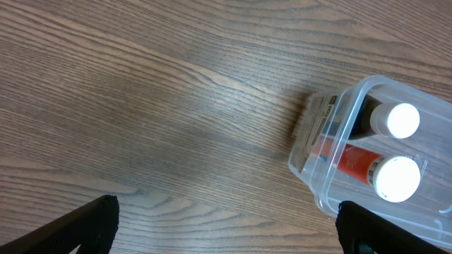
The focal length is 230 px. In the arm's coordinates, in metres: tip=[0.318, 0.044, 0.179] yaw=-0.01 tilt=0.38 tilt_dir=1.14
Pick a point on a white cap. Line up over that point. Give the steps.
White cap: pixel (394, 116)
Going straight down, the gripper lands at: (201, 138)
Offset right in the picture ≈ 0.150 m
Offset up in the picture ≈ 0.033 m
Picture right, in the arm's axes = (cos(yaw), sin(yaw)) = (cos(-0.01), sin(-0.01)) = (1.000, -0.010)
Picture up, in the arm's axes = (-sin(yaw), cos(yaw)) = (0.010, 1.000)
Move = offset right · picture right + offset up · picture up = 0.150 · (1.000, -0.010) + 0.033 · (0.010, 1.000) = (0.150, 0.032) m
Target = tip + move = (0.318, 0.044) + (0.150, 0.032) = (0.468, 0.076) m
Distance to move = √(0.150² + 0.032²) = 0.153 m
Already lined up (within 0.02 m)? 0.153 ≥ 0.02, so no
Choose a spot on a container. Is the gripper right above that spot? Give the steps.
Container: pixel (421, 214)
Going straight down, the gripper lands at: (201, 138)
Offset right in the picture ≈ 0.331 m
Offset up in the picture ≈ -0.123 m
Picture right, in the arm's axes = (cos(yaw), sin(yaw)) = (cos(-0.01), sin(-0.01)) = (1.000, -0.010)
Picture up, in the arm's axes = (-sin(yaw), cos(yaw)) = (0.010, 1.000)
Move = offset right · picture right + offset up · picture up = 0.331 · (1.000, -0.010) + (-0.123) · (0.010, 1.000) = (0.330, -0.126) m
Target = tip + move = (0.318, 0.044) + (0.330, -0.126) = (0.648, -0.082) m
Distance to move = √(0.330² + (-0.126)²) = 0.353 m
Lined up (within 0.02 m)? 0.353 ≥ 0.02, so no
